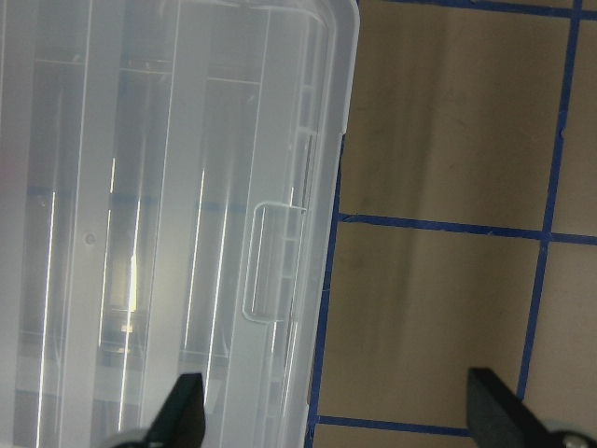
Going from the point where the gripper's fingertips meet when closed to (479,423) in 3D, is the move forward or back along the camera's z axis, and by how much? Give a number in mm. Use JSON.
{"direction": "back", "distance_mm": 25}

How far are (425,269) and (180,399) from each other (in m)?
0.394

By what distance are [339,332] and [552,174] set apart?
290mm

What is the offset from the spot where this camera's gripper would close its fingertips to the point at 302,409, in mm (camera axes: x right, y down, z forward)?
(-10, 94, 197)

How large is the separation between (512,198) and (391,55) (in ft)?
0.662

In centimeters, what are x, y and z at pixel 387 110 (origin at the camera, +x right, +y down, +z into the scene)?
(9.4, -12.2, 46.2)

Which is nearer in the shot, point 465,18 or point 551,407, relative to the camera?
point 465,18

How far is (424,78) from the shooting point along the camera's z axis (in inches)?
18.02

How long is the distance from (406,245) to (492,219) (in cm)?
9.7

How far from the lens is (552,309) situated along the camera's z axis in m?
0.483

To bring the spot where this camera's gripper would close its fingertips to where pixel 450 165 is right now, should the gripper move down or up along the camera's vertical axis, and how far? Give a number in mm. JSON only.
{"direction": "up", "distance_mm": 122}

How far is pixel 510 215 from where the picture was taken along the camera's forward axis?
0.472 metres

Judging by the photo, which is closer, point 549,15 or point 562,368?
point 549,15

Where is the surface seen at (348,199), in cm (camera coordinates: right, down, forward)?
(5.3, -2.9, 47.3)

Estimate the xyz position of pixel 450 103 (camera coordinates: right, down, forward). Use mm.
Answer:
(160, -130, 460)

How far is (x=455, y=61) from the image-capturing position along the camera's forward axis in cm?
45.5

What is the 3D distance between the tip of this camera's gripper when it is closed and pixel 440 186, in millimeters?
355

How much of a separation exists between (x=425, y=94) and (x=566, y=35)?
15.8 cm

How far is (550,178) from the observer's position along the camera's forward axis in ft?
1.533

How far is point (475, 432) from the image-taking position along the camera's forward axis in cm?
13.9

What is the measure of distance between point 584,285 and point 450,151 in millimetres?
213

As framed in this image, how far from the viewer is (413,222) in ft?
1.557

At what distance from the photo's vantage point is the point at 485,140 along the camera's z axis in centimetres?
46.4

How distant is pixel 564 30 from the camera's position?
450mm
